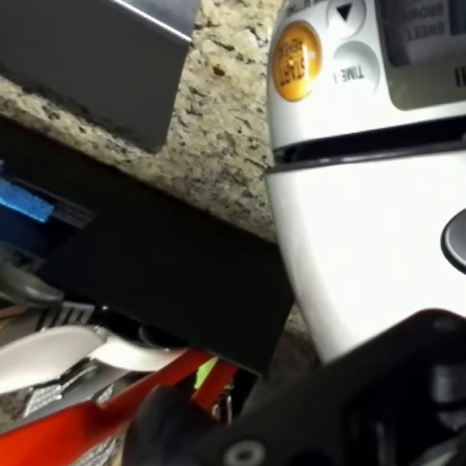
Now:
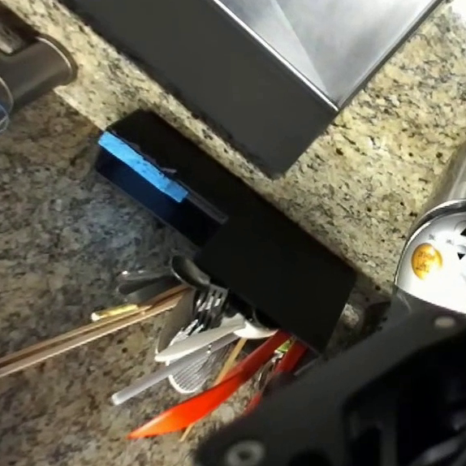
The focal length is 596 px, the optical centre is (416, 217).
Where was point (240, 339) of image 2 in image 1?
[120, 374]
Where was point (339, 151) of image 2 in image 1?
[218, 70]
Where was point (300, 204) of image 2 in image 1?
[201, 179]
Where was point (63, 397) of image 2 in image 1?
out of view
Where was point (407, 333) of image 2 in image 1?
on the gripper
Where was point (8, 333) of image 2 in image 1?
out of view
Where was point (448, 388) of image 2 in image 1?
on the gripper
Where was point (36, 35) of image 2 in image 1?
out of view
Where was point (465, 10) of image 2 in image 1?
out of view
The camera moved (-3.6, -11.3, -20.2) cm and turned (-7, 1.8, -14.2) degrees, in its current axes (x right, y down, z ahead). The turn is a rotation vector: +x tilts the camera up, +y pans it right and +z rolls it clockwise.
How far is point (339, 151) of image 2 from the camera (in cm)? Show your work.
Same point in image 1: (218, 70)
Lens distortion: small
Without the rotation = (218, 70) rotated by (7, -1.8, 14.2) degrees = (242, -61)
Shift in y = -61 − 151 = -212 px
Pixels from centre = -61 − 217 = -278 px
Depth = (focal length × move down − pixels from centre × move ahead) / shift = (596 × (-11.3) − (-278) × (-20.2)) / (-212) = (-6734.8 − 5615.6) / (-212) = -12350.4 / (-212) = 58.3 cm
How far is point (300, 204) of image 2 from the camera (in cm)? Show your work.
Same point in image 1: (201, 179)
Lens distortion: small
Without the rotation = (201, 179) rotated by (7, -1.8, 14.2) degrees = (201, 49)
Shift in y = 49 − 204 = -155 px
Pixels from centre = 49 − 217 = -168 px
Depth = (focal length × move down − pixels from centre × move ahead) / shift = (596 × (-11.3) − (-168) × (-20.2)) / (-155) = (-6734.8 − 3393.6) / (-155) = -10128.4 / (-155) = 65.3 cm
